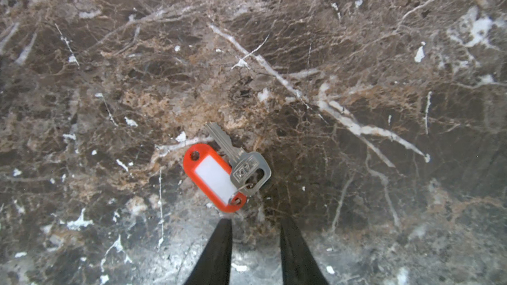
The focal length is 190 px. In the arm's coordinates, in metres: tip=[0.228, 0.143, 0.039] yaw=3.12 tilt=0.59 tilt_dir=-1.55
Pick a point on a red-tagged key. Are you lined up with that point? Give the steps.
Red-tagged key: at (208, 170)
Going straight down, the gripper lands at: (259, 208)
Offset right in the picture ≈ -0.032 m
Offset up in the picture ≈ 0.022 m
Picture right, in the arm's axes = (cos(yaw), sin(yaw)) = (cos(3.12), sin(3.12)) = (-1.000, 0.022)
Picture up, in the arm's axes = (-sin(yaw), cos(yaw)) = (-0.022, -1.000)
Move = offset right × picture right + offset up × picture up = -0.032 × (-1.000, 0.022) + 0.022 × (-0.022, -1.000) = (0.032, -0.023) m
New position = tip + move = (0.228, 0.143) + (0.032, -0.023) = (0.260, 0.120) m
Length of the move = √(0.032² + (-0.023)²) = 0.039 m
Lined up (within 0.02 m)? 0.039 ≥ 0.02, so no
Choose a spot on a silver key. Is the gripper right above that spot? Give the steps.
Silver key: at (246, 163)
Going straight down, the gripper lands at: (259, 208)
Offset right in the picture ≈ -0.008 m
Offset up in the picture ≈ 0.027 m
Picture right, in the arm's axes = (cos(yaw), sin(yaw)) = (cos(3.12), sin(3.12)) = (-1.000, 0.022)
Picture up, in the arm's axes = (-sin(yaw), cos(yaw)) = (-0.022, -1.000)
Move = offset right × picture right + offset up × picture up = -0.008 × (-1.000, 0.022) + 0.027 × (-0.022, -1.000) = (0.007, -0.027) m
New position = tip + move = (0.228, 0.143) + (0.007, -0.027) = (0.235, 0.116) m
Length of the move = √(0.007² + (-0.027)²) = 0.028 m
Lined up (within 0.02 m)? 0.028 ≥ 0.02, so no
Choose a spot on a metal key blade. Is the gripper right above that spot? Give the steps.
Metal key blade: at (219, 135)
Going straight down, the gripper lands at: (259, 208)
Offset right in the picture ≈ -0.026 m
Offset up in the picture ≈ 0.043 m
Picture right, in the arm's axes = (cos(yaw), sin(yaw)) = (cos(3.12), sin(3.12)) = (-1.000, 0.022)
Picture up, in the arm's axes = (-sin(yaw), cos(yaw)) = (-0.022, -1.000)
Move = offset right × picture right + offset up × picture up = -0.026 × (-1.000, 0.022) + 0.043 × (-0.022, -1.000) = (0.025, -0.044) m
New position = tip + move = (0.228, 0.143) + (0.025, -0.044) = (0.253, 0.099) m
Length of the move = √(0.025² + (-0.044)²) = 0.051 m
Lined up (within 0.02 m)? 0.051 ≥ 0.02, so no
